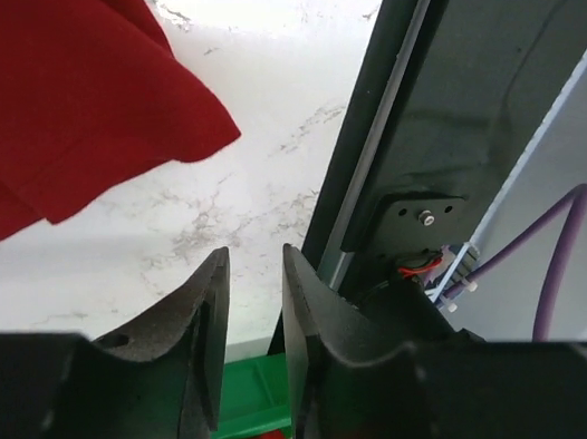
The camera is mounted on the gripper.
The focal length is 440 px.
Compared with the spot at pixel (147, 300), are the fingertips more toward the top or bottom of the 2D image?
The fingertips are nearer the top of the 2D image than the spot at pixel (147, 300).
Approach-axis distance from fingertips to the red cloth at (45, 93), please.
It's 6.2 centimeters.
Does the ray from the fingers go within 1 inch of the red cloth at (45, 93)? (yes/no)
No
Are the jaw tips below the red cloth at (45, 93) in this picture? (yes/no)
Yes.
